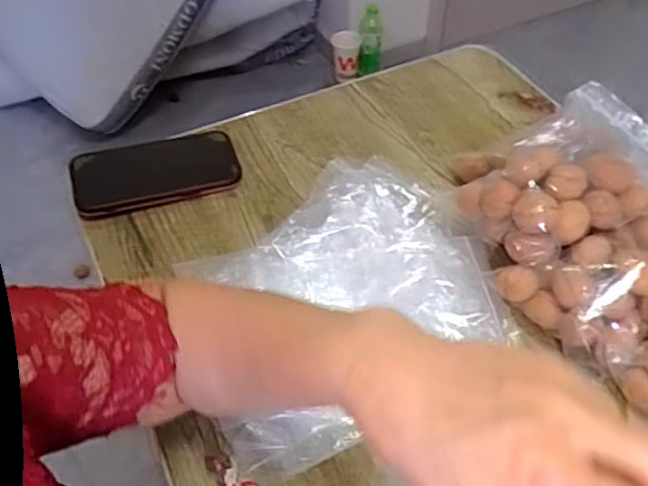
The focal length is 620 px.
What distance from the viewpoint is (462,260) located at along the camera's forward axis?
54.5 centimetres

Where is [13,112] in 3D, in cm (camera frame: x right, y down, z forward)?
(-82.1, -34.5, 163.0)

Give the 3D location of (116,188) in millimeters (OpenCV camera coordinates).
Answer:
(-205, -54, 610)

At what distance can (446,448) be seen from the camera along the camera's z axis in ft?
0.791

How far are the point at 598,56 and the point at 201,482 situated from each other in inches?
69.47

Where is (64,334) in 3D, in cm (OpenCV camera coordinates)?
(-13.4, 4.7, 31.9)

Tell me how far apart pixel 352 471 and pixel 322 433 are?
3.5cm

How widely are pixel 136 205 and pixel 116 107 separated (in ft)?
3.555

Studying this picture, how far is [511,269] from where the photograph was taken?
20.66 inches

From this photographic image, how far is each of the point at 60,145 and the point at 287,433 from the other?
54.16 inches

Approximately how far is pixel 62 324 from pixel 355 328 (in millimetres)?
154

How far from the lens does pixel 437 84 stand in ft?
2.465

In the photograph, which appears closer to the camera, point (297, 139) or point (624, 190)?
point (624, 190)

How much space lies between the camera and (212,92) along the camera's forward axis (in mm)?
1764

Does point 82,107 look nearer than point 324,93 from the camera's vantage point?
No

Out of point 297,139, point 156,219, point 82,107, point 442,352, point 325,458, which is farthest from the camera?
point 82,107

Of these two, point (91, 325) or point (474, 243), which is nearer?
point (91, 325)

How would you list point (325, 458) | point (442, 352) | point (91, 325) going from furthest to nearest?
point (325, 458) > point (91, 325) > point (442, 352)

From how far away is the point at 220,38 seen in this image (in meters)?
1.607

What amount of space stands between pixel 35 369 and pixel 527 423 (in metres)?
0.228

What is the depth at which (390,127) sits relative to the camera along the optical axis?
683mm

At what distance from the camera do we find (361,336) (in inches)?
11.31

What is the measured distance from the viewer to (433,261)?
546 mm
